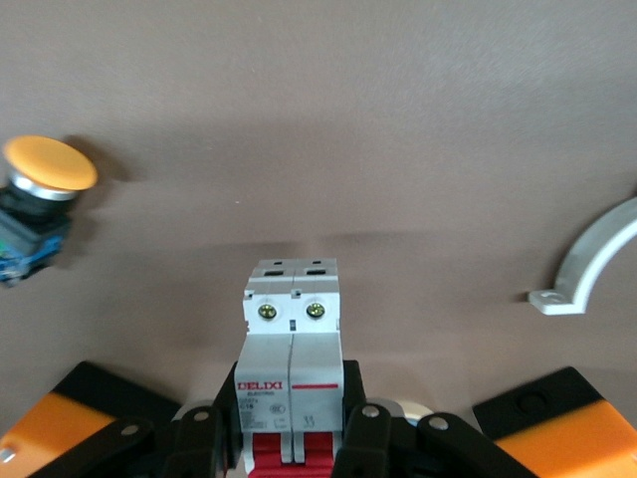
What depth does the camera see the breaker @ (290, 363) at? 131 millimeters
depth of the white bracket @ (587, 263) 208 millimeters
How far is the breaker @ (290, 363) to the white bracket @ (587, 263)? 177 millimeters
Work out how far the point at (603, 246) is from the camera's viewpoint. 205 millimeters
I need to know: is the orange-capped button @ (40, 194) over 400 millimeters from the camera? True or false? false
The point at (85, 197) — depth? 227 millimeters
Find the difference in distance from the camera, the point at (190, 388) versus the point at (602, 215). 51 millimeters
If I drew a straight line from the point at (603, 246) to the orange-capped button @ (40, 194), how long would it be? 301 millimeters
